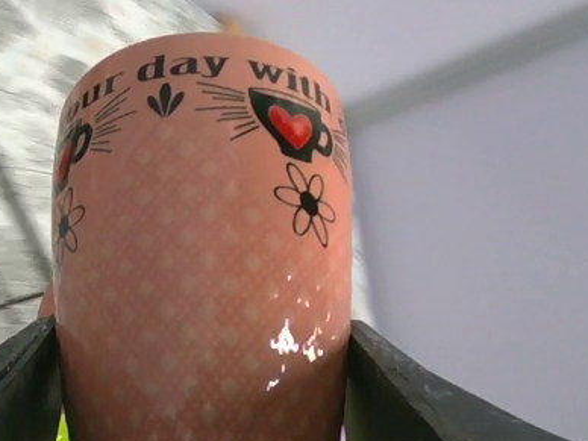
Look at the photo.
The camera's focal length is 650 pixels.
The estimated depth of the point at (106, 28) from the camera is 62.5 centimeters.
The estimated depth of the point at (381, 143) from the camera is 106.9 centimeters.
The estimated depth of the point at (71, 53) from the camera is 57.0 centimeters.
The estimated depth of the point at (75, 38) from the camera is 57.8 centimeters.
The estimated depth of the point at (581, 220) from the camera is 88.9 centimeters.
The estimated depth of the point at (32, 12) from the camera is 54.2 centimeters.
